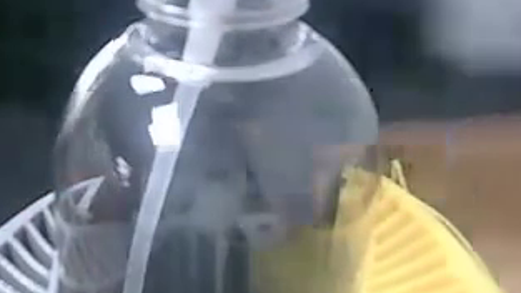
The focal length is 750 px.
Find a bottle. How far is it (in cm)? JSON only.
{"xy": [263, 218], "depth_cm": 8.6}
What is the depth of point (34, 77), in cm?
68.3
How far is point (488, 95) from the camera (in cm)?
48.3
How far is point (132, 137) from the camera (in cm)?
8.9
